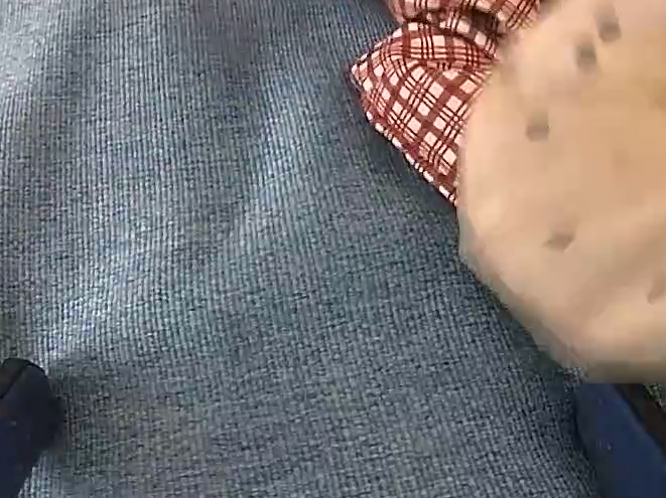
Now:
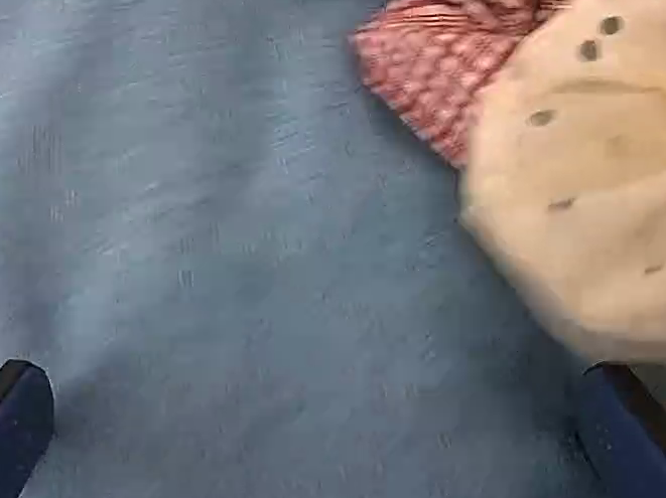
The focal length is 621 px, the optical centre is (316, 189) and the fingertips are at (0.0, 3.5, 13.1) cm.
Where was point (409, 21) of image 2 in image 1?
[413, 53]
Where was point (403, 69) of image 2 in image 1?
[407, 105]
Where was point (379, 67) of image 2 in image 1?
[382, 102]
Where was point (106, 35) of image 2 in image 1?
[91, 63]
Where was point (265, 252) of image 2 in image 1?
[255, 288]
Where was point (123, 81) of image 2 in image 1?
[108, 112]
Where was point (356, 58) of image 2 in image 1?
[356, 91]
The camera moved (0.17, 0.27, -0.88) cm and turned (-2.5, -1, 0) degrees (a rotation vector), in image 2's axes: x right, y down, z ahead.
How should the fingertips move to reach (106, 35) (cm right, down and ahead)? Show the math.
Same point in image 1: (91, 63)
Lens distortion: too large to triangulate
Estimated depth: about 15.5 cm
Right of the camera: about -5.6 cm
Down from the camera: about -4.1 cm
From the fingertips = (right, down, depth) - fingertips = (-5.6, -4.1, 15.5) - (0.0, 3.5, 13.1) = (-5.6, -7.6, 2.4) cm
Between the fingers? no
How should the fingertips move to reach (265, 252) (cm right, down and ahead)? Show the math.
Same point in image 1: (255, 288)
Lens distortion: small
With the camera's turn undone = (255, 288) rotated by (2.5, 1, 0) degrees = (266, 260)
Parallax in y = 260 - 252 = 8 px, too small to triangulate
Estimated depth: about 12.5 cm
Right of the camera = (x - centre x) * depth / focal length = (265 - 316) * 12.5 / 621 = -1.0 cm
Down from the camera = (y - centre y) * depth / focal length = (252 - 189) * 12.5 / 621 = 1.3 cm
From the fingertips = (right, down, depth) - fingertips = (-1.0, 1.3, 12.5) - (0.0, 3.5, 13.1) = (-1.0, -2.2, -0.6) cm
Between the fingers? no
